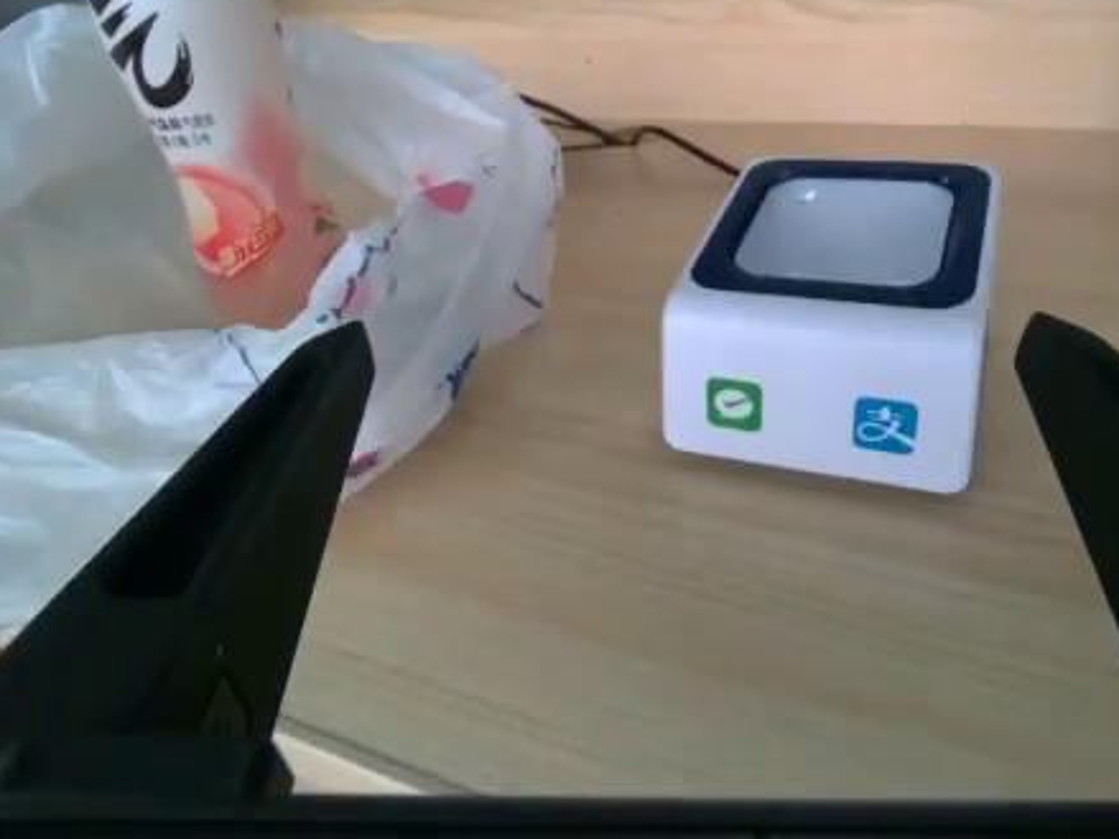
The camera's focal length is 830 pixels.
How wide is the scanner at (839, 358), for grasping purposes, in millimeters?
roughly 95 mm

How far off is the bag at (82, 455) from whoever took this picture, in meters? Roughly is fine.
roughly 0.24 m

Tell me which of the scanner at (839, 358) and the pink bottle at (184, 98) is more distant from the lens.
the pink bottle

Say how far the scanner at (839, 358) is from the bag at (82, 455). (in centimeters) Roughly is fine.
roughly 22 cm

